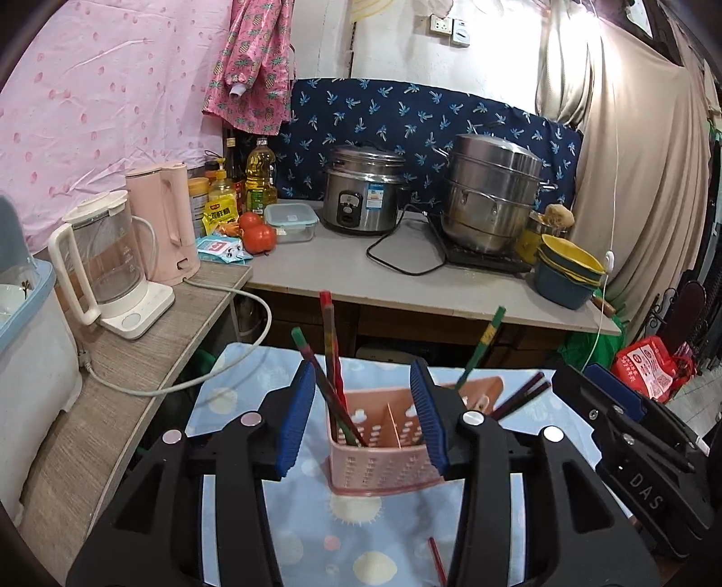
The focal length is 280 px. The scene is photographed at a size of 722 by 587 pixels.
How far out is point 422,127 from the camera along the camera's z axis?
34.39 inches

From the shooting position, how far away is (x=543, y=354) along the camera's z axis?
0.799 metres

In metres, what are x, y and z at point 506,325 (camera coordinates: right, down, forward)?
(0.437, 0.099, 0.754)

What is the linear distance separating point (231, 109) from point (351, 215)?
1.903 ft

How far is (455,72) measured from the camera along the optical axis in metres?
0.817

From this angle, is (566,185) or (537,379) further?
(566,185)

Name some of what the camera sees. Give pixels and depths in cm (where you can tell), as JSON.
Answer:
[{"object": "pink utensil holder", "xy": [384, 456], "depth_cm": 20.8}, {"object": "blue patterned cloth", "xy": [357, 533]}]

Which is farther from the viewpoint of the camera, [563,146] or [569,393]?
[563,146]

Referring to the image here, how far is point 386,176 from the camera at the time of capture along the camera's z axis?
2.484 feet

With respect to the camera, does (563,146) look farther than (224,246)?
Yes

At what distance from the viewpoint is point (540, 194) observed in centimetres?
87.9

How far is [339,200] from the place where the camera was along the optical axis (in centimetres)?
77.8

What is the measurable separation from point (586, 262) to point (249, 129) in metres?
1.243

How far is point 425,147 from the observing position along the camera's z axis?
3.019 ft

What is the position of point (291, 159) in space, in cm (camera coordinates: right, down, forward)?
(-28.6, -54.3, 101.0)

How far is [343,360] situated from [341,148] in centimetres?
60.7

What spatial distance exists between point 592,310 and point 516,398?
77.1 centimetres

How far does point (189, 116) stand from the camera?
654mm
